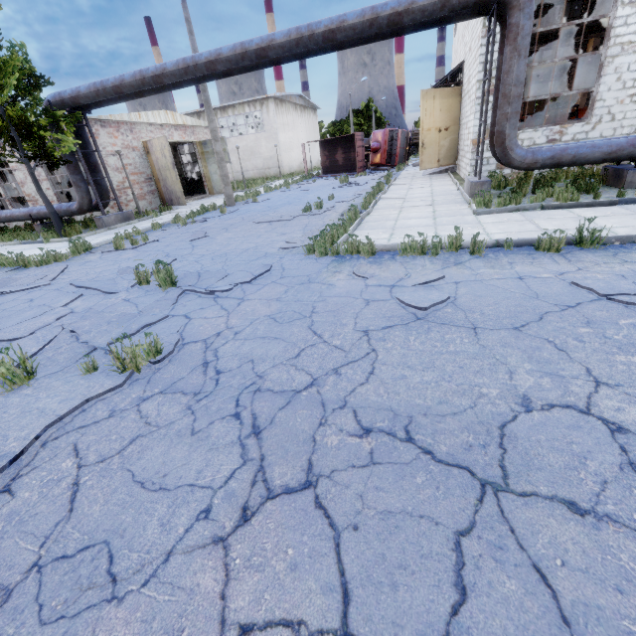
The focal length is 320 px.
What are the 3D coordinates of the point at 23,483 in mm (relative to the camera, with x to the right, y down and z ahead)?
(-2173, 1220, 2346)

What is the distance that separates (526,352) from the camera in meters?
3.00

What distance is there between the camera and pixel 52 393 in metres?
3.30

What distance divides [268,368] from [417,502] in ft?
6.14

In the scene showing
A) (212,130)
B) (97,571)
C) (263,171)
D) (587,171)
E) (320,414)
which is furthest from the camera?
(263,171)

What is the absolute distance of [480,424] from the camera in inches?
91.2

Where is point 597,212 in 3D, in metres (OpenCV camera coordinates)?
(6.28, -2.38, 7.14)

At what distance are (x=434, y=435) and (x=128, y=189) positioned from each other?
2225 centimetres

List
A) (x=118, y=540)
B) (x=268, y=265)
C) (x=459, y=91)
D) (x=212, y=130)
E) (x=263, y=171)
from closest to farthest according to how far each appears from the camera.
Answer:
(x=118, y=540)
(x=268, y=265)
(x=212, y=130)
(x=459, y=91)
(x=263, y=171)

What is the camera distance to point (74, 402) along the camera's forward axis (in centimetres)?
305

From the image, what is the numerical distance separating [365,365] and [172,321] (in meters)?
3.01

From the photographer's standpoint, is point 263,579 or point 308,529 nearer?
point 263,579

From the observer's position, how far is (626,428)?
7.02 ft

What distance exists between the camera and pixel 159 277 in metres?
5.96

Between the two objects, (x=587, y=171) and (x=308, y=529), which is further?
(x=587, y=171)

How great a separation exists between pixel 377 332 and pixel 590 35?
33.0 meters

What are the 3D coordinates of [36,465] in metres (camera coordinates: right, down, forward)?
(-2.20, 1.15, 2.49)

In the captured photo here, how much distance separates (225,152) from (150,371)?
24673 mm

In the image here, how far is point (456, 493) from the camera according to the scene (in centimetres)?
189

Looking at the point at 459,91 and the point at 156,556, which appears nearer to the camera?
the point at 156,556

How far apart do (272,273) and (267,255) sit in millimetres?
1363

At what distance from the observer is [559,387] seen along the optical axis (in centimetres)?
255

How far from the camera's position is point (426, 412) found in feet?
8.14
